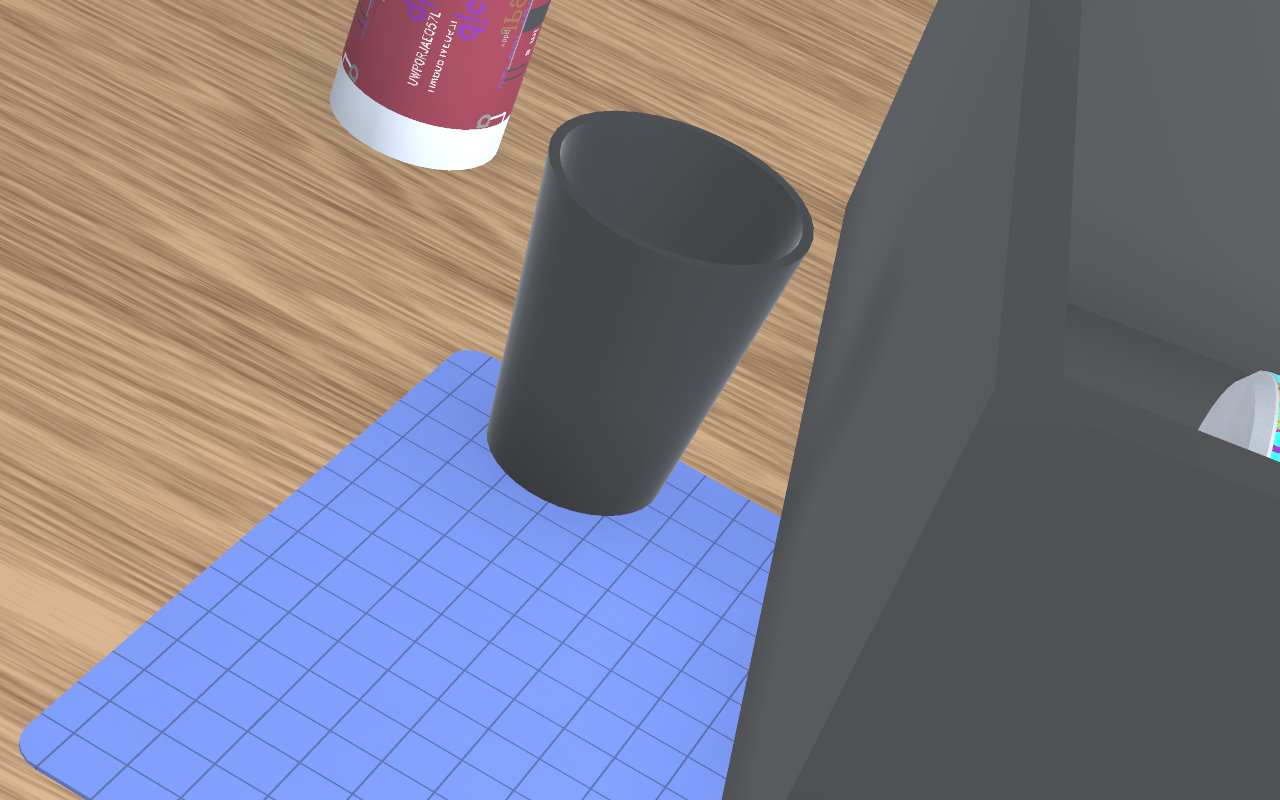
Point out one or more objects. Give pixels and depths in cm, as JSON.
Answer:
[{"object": "cup", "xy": [634, 306], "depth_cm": 64.0}]

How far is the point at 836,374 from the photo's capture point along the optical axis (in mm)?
713

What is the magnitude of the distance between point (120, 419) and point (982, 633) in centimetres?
25.7

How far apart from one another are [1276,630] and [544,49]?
469mm

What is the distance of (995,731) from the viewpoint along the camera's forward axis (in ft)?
1.64

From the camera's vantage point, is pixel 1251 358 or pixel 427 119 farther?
pixel 1251 358

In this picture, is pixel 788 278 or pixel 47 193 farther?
pixel 47 193

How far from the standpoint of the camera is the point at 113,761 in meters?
0.56

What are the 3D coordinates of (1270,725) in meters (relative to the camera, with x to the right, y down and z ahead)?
(0.118, 0.061, 0.490)

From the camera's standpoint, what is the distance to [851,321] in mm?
726

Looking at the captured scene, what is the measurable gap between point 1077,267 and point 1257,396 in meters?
0.16

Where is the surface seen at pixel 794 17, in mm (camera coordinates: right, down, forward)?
(58, -144, 983)

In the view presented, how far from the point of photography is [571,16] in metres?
0.92

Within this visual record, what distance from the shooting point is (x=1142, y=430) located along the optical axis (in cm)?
46.7

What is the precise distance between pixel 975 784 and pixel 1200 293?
38.2 centimetres

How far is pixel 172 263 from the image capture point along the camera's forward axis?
2.350 ft

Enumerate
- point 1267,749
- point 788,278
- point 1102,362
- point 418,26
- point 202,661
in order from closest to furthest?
1. point 1267,749
2. point 202,661
3. point 788,278
4. point 418,26
5. point 1102,362

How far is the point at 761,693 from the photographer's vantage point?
2.018 feet
